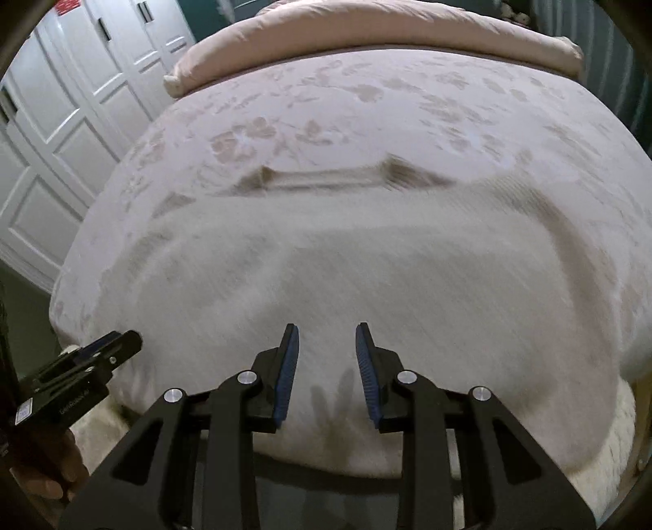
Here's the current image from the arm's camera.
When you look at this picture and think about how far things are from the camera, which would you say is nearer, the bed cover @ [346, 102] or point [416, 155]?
point [416, 155]

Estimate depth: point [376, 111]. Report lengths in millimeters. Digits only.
313

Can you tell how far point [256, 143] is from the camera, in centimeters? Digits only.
32.8

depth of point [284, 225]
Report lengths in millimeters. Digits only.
215

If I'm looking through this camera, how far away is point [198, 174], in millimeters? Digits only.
326

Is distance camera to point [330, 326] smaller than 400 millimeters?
yes

